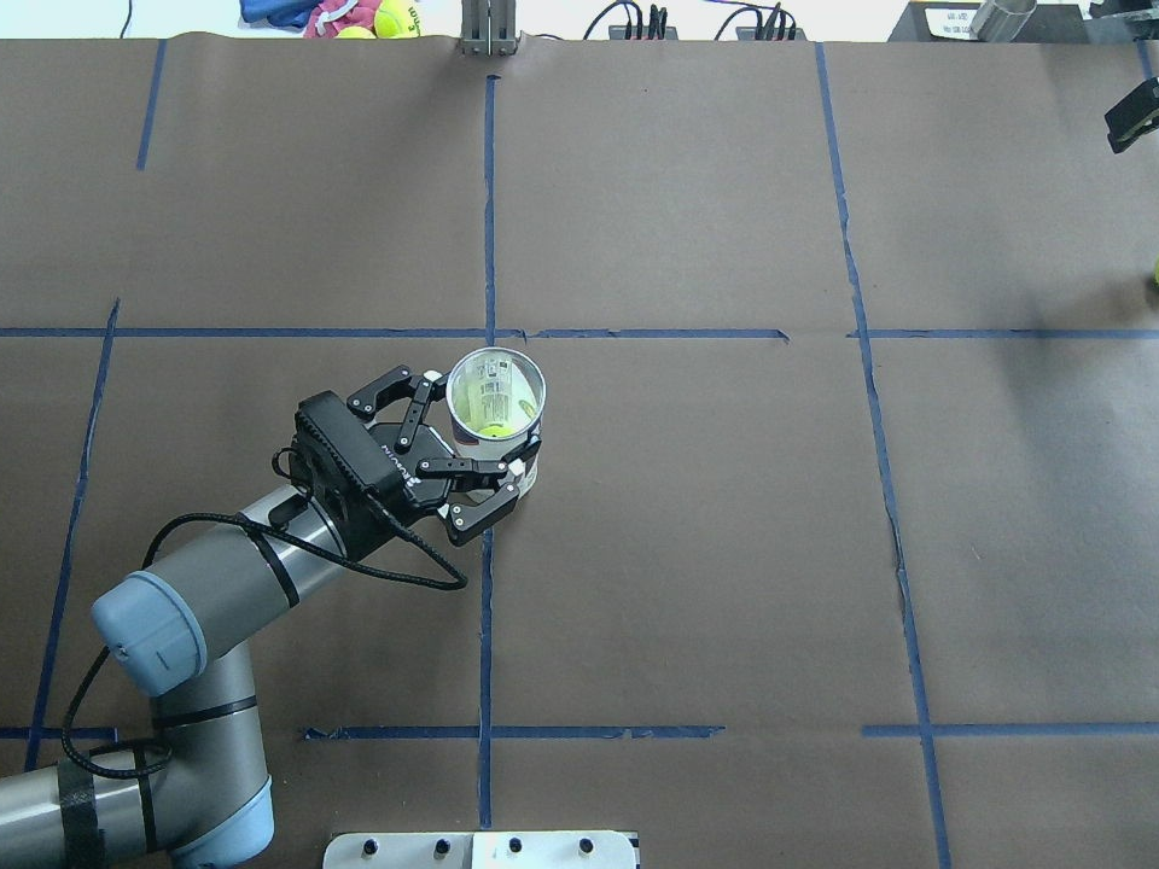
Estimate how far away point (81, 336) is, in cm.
89.3
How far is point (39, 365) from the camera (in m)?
0.881
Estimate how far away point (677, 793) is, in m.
0.739
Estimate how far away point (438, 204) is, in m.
0.954
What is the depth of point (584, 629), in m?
0.791
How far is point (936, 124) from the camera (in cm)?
99.3
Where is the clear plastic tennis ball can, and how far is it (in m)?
(489, 390), 0.717 m
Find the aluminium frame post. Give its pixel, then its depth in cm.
(488, 27), 99.1 cm
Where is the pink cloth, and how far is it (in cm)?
(327, 18), 115.8 cm
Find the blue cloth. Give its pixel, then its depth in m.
(292, 16), 1.177 m
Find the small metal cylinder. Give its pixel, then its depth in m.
(999, 19), 1.069 m
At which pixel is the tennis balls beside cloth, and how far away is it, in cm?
(392, 18), 111.3 cm
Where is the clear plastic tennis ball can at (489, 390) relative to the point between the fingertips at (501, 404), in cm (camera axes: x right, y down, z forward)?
-1.1, -1.4, 3.8
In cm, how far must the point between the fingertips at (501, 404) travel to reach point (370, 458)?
17.5
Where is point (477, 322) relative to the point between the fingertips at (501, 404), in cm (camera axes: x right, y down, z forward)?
-2.8, -9.5, 22.4
